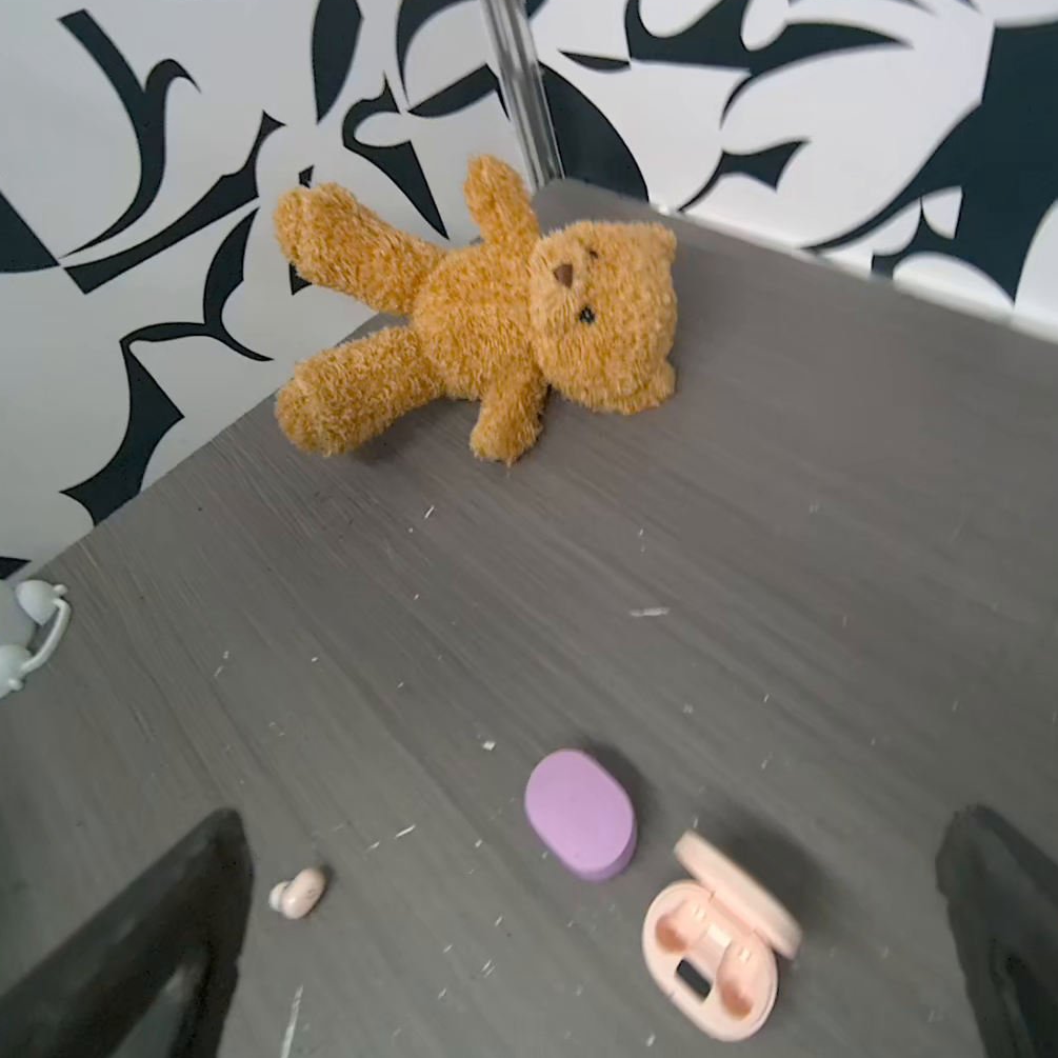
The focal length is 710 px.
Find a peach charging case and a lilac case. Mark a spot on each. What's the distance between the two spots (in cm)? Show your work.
Peach charging case: pixel (715, 934), depth ≈ 30.7 cm
Lilac case: pixel (575, 802), depth ≈ 34.7 cm
Difference across the image ≈ 7.2 cm
Depth difference = 34.7 − 30.7 = 4.0 cm
Total distance = √(difference across the image² + depth difference²) = √(7.2² + 4.0²) = 8.2 cm
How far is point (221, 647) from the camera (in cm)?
48.6
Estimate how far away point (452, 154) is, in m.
0.793
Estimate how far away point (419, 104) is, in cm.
74.4
